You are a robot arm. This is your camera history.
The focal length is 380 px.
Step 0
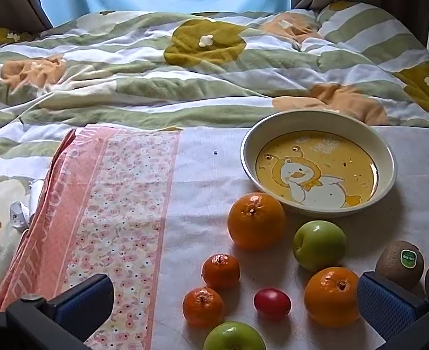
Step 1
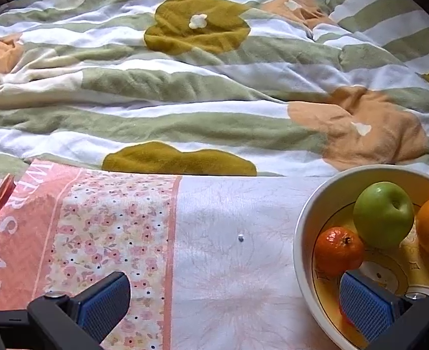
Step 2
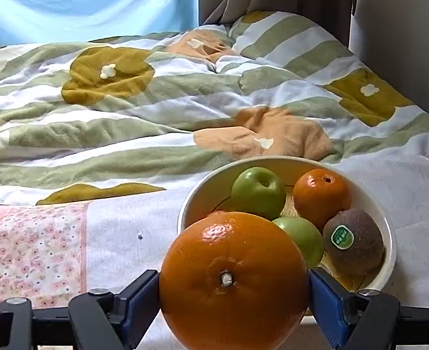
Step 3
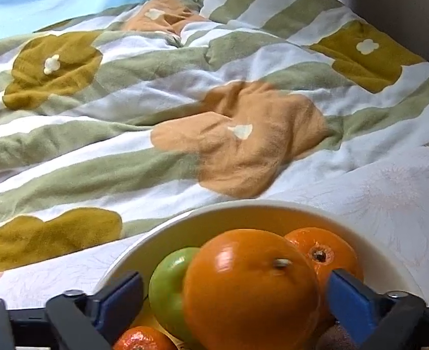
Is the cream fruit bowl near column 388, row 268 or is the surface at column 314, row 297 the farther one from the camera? It's the cream fruit bowl near column 388, row 268.
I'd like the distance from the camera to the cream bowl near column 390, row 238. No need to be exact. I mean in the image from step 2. Roughly 12 inches.
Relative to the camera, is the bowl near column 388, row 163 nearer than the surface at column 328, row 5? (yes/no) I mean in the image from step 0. yes
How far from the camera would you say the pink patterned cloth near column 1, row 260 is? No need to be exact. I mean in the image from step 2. About 13 inches.
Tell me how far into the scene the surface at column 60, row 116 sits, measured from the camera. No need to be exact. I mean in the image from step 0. 38 inches from the camera.
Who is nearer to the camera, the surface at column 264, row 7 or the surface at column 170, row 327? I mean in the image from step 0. The surface at column 170, row 327, it seems.
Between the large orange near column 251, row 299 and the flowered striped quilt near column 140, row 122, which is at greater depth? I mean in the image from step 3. The flowered striped quilt is farther.
